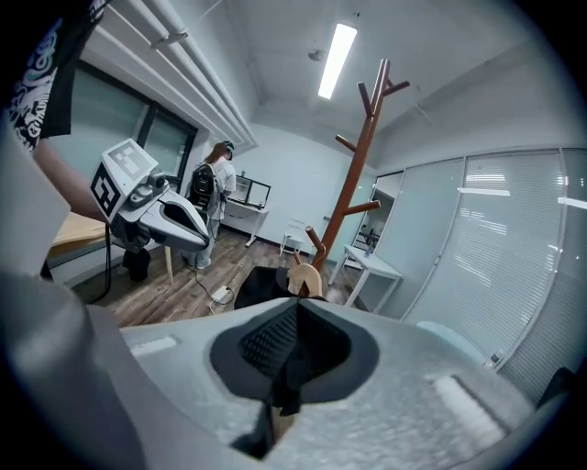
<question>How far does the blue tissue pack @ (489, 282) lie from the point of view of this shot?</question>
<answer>I don't see a blue tissue pack.</answer>
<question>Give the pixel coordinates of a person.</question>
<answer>(216, 184)</answer>
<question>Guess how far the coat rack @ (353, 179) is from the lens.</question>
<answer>Approximately 0.33 m</answer>
